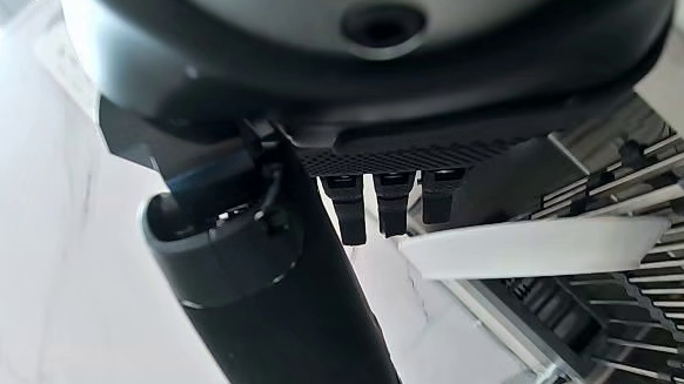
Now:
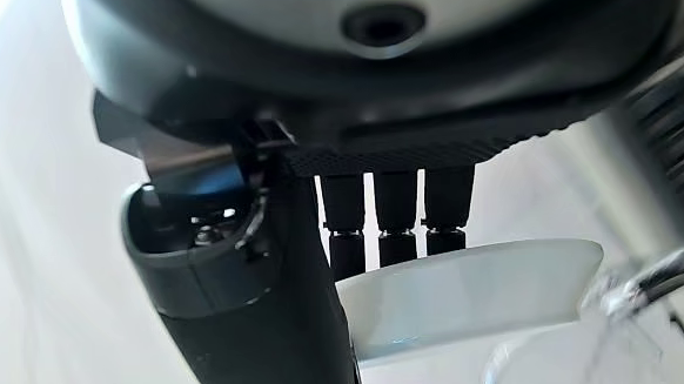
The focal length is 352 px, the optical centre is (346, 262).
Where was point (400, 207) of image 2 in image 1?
moved
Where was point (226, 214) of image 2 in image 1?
moved
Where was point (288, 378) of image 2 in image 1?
on the gripper
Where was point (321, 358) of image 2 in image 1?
on the gripper
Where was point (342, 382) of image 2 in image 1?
on the gripper
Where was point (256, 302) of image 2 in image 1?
on the gripper
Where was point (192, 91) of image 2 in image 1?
on the gripper
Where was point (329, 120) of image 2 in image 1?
on the gripper
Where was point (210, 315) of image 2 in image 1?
on the gripper
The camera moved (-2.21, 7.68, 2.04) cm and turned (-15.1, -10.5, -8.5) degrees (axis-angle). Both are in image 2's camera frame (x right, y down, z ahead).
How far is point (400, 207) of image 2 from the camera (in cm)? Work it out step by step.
In image 1: it moved, so can't triangulate
Depth by eye ≈ 17.0 cm
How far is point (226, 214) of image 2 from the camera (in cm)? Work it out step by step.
In image 1: it moved, so can't triangulate
Depth by eye ≈ 6.1 cm
